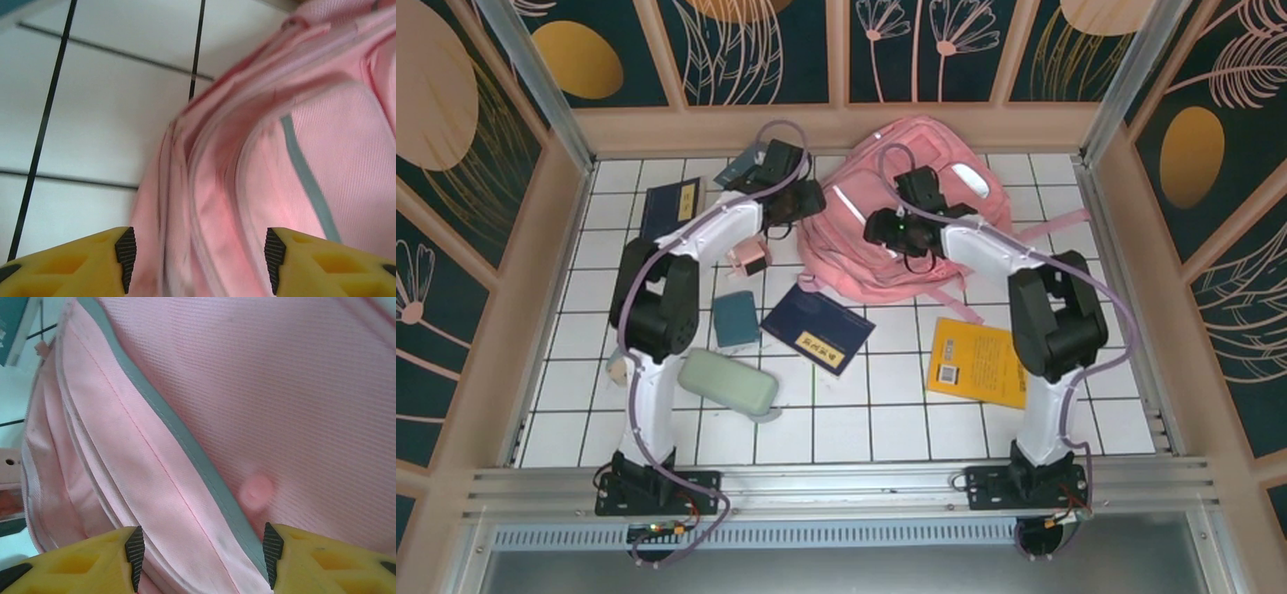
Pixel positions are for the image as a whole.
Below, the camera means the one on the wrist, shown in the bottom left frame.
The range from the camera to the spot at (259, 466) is 11.4 cm.
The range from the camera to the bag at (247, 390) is 11.5 cm.
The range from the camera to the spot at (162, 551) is 13.2 cm.
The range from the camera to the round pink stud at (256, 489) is 11.6 cm.
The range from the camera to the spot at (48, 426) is 18.7 cm.
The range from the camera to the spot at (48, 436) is 18.4 cm.
